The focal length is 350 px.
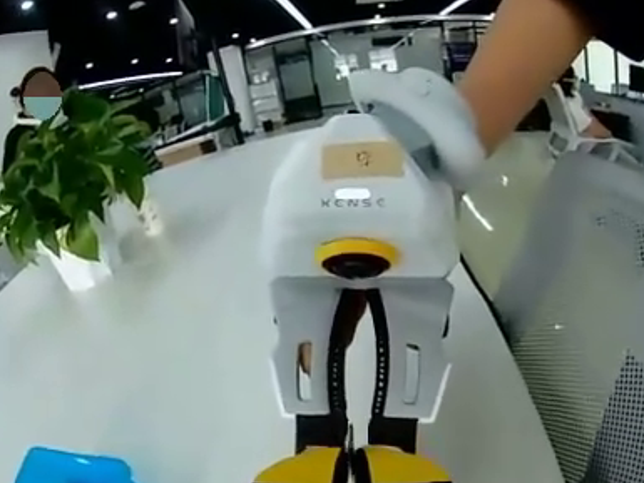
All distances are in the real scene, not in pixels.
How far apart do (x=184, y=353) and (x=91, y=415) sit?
0.125 metres

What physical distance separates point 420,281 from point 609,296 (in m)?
0.160

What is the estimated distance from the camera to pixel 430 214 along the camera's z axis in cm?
10.4

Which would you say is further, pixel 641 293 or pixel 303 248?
pixel 641 293

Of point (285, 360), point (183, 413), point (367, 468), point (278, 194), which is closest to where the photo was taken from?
point (367, 468)

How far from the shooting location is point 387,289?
0.154m

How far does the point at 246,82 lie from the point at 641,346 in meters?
6.253

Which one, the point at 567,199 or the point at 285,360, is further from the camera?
the point at 567,199

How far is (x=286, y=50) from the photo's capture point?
5.321m

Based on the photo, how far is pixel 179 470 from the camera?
20.6 centimetres

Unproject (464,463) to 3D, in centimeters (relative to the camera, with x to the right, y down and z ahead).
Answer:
(8.7, 13.6, 17.3)

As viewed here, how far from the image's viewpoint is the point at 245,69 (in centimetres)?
543.3

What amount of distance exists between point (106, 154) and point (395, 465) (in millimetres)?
557

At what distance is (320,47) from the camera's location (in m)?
5.308

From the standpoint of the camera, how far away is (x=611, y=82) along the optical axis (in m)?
3.306

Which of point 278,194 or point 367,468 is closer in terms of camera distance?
point 367,468

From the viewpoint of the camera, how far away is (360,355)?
28.4 centimetres

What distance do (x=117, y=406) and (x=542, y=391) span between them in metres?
0.377

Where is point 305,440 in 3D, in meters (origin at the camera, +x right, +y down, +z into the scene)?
(-0.009, 0.087, 0.138)

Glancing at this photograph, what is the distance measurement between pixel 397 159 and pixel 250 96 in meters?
6.182

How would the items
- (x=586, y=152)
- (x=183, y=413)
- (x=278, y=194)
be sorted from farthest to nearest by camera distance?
(x=183, y=413) → (x=586, y=152) → (x=278, y=194)

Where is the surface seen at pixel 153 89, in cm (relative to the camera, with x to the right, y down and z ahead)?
(-278.5, -257.6, 497.7)

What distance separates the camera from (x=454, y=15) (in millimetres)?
4949
